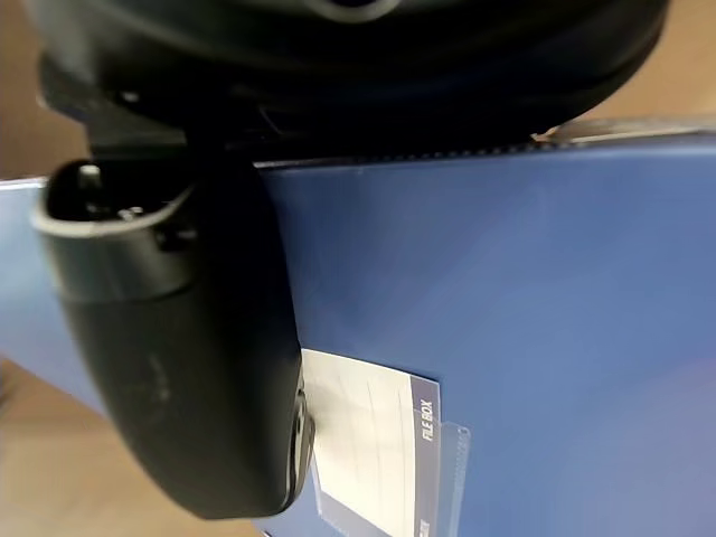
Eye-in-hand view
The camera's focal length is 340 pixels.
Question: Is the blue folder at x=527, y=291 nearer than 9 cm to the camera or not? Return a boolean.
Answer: True

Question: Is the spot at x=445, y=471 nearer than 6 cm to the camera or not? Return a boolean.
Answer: False

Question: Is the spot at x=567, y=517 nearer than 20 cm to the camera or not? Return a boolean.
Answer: True

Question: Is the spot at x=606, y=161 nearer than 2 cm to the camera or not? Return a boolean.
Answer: False

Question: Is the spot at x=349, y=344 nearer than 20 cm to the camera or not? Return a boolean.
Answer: True

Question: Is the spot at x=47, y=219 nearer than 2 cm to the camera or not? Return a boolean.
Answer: False

